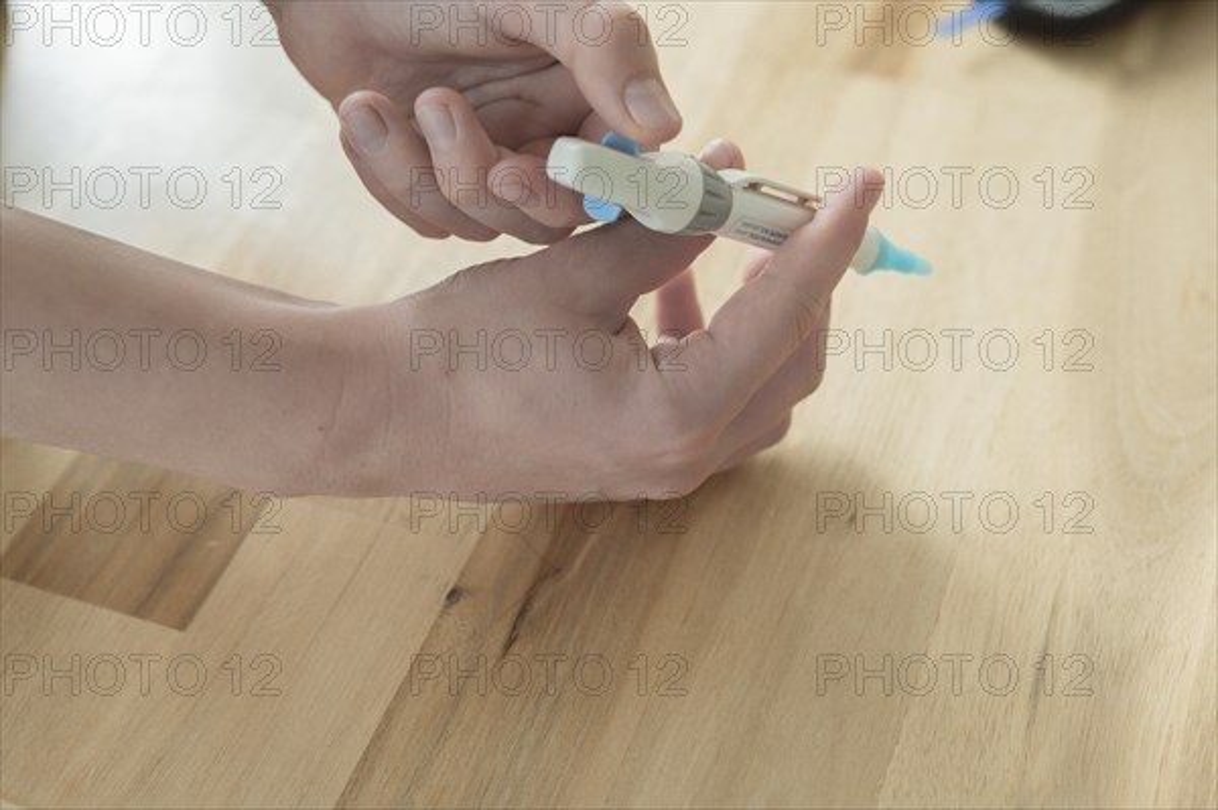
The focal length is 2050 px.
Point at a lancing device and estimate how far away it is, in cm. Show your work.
Position in the image: (701, 197)
Opposite edges: (551, 157), (928, 266)
Apparent size = √((928 - 551)² + (266 - 157)²) = 392 px
Physical size ≈ 11.8 cm
Depth = focal length × physical size / apparent size = 2050 × 11.8 / 392 = 61.7 cm
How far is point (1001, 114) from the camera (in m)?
0.801
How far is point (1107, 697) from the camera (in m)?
0.636
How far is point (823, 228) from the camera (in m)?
0.633
